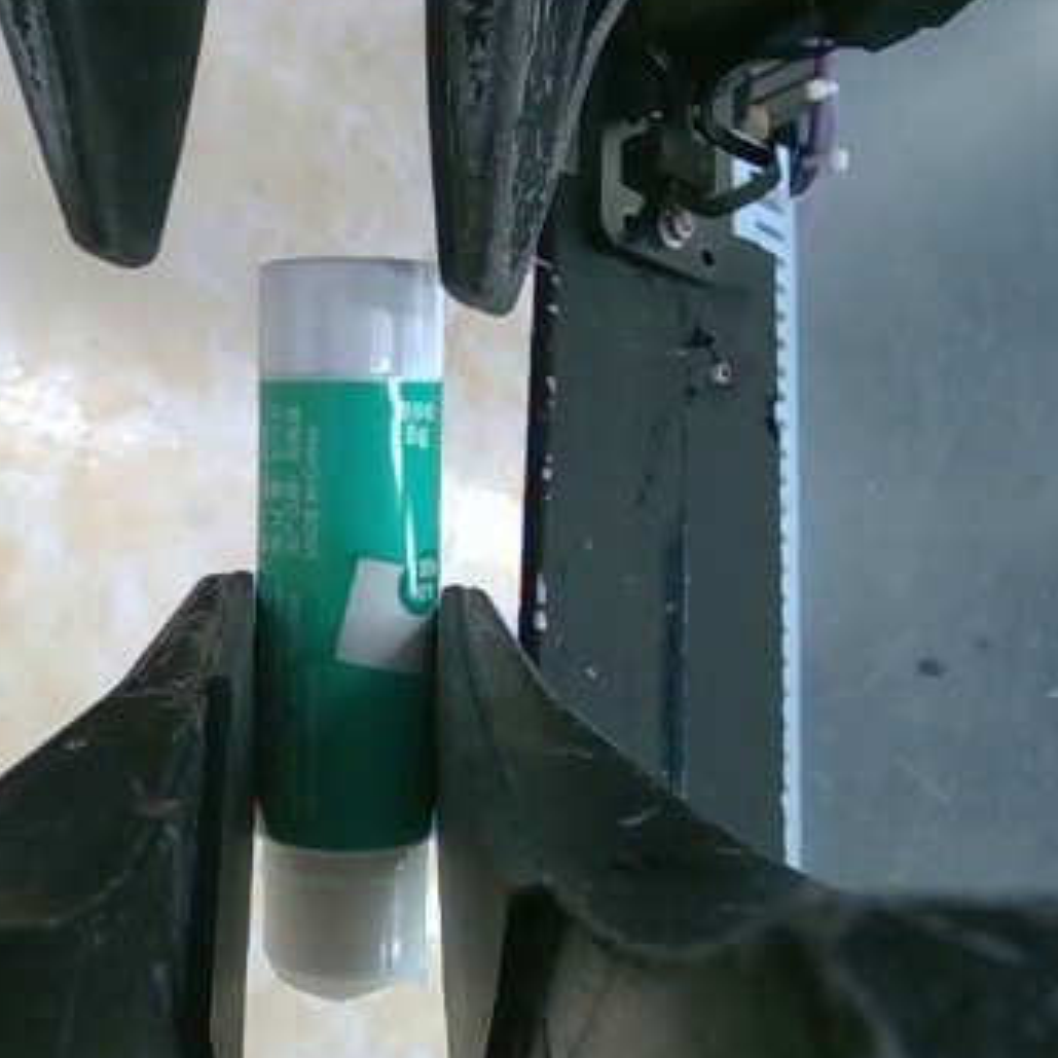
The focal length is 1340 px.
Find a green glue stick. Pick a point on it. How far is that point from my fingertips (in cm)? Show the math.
Where the fingertips would meet: at (342, 624), depth ~ 14.9 cm
Green glue stick: at (353, 325), depth ~ 13.2 cm
Forward = object depth - fingertip depth = 13.2 - 14.9 = -1.7 cm
Right of the fingertips ~ 0.1 cm
Down from the fingertips ~ -3.2 cm
Straight-line distance = sqrt(forward**2 + right**2 + down**2) = sqrt((-1.7)**2 + 0.1**2 + (-3.2)**2) = 3.6 cm
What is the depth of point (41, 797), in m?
0.086
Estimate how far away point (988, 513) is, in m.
0.574
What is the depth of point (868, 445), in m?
0.525
